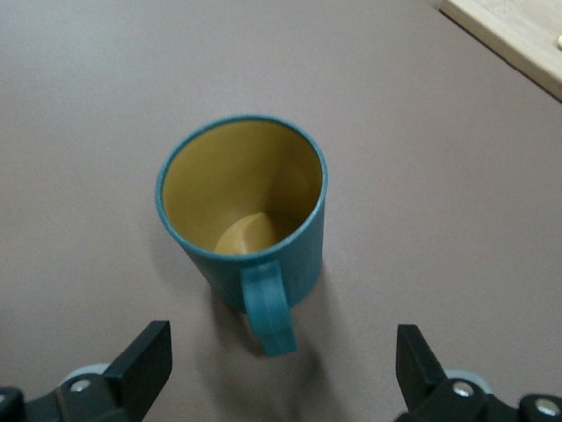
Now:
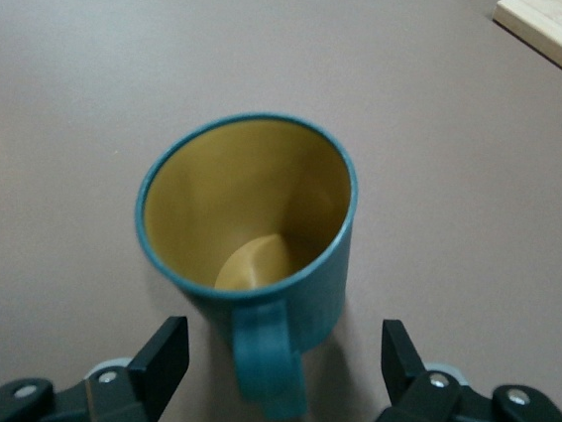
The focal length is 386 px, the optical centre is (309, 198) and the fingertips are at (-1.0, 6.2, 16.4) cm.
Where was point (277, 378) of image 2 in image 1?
[279, 320]
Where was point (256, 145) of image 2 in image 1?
[244, 141]
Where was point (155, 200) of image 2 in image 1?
[169, 190]
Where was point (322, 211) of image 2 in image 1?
[300, 191]
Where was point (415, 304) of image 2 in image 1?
[383, 267]
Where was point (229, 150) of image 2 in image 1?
[223, 146]
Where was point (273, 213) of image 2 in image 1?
[258, 196]
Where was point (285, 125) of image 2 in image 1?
[268, 124]
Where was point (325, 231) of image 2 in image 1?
[303, 207]
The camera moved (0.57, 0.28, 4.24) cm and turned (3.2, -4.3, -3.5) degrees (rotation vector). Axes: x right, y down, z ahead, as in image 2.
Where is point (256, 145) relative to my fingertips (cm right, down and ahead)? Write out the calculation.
Match in image 1: (244, 141)
Lens distortion: small
With the camera's turn undone = (244, 141) rotated by (-3.2, 4.3, 3.5) degrees = (277, 160)
Shift in x = 277 - 256 = 21 px
Pixels from centre = 277 - 309 = -32 px
Depth = (focal length × move right - pixels from centre × move ahead) / shift = (386 × 0.57 - (-32) × 4.24) / 21 = (220.02 - (-135.68)) / 21 = 355.7 / 21 = 16.9 cm
Right of the camera = (x - centre x) × depth / focal length = (256 - 309) × 16.9 / 386 = -2.3 cm
Down from the camera = (y - centre y) × depth / focal length = (145 - 198) × 16.9 / 386 = -2.3 cm
Offset = (right, down, depth) - fingertips = (-2.3, -2.3, 16.9) - (-1.0, 6.2, 16.4) = (-1.3, -8.5, 0.5) cm
Would closing now pinch that exact spot? no
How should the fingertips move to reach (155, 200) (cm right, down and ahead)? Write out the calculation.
Match in image 1: (169, 190)
Lens distortion: small
With the camera's turn undone = (169, 190) rotated by (-3.2, 4.3, 3.5) degrees = (201, 204)
Shift in x = 201 - 155 = 46 px
Pixels from centre = 201 - 309 = -108 px
Depth = (focal length × move right - pixels from centre × move ahead) / shift = (386 × 0.57 - (-108) × 4.24) / 46 = (220.02 - (-457.92)) / 46 = 677.94 / 46 = 14.7 cm
Right of the camera = (x - centre x) × depth / focal length = (155 - 309) × 14.7 / 386 = -5.9 cm
Down from the camera = (y - centre y) × depth / focal length = (200 - 198) × 14.7 / 386 = 0.1 cm
Offset = (right, down, depth) - fingertips = (-5.9, 0.1, 14.7) - (-1.0, 6.2, 16.4) = (-4.9, -6.1, -1.7) cm
Would closing now pinch that exact spot? no
